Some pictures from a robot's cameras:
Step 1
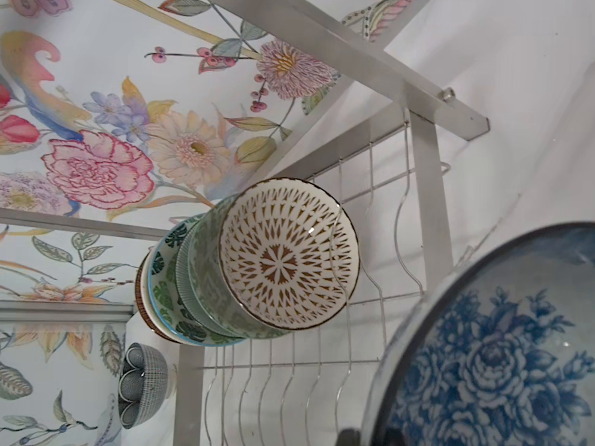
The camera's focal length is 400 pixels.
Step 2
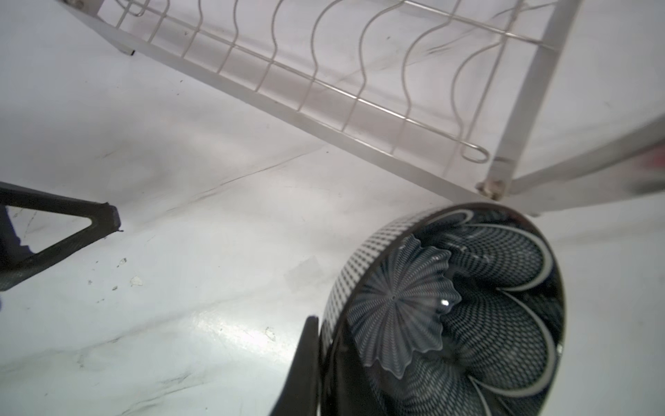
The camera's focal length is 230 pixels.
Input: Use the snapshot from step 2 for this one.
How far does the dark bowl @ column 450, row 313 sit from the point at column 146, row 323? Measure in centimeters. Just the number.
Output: 25.4
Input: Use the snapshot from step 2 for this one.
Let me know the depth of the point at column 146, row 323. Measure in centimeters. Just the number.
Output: 21.4
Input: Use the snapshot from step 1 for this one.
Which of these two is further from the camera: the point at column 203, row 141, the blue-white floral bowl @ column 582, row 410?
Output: point at column 203, row 141
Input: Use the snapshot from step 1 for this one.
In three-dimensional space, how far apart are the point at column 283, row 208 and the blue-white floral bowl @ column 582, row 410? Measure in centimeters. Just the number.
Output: 24.5
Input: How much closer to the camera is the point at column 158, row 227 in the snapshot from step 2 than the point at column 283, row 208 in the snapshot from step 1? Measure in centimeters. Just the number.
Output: 10.5
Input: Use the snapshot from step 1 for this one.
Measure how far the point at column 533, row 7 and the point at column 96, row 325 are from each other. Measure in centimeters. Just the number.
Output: 98.5
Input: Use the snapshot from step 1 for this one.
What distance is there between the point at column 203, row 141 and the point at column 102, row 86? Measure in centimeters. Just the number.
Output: 12.5
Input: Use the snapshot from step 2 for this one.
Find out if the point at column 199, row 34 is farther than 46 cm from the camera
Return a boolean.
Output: False
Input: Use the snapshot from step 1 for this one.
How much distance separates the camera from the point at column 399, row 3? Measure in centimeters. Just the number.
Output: 40.6
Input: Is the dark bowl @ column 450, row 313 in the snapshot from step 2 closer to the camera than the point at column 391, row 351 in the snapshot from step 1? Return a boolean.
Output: False
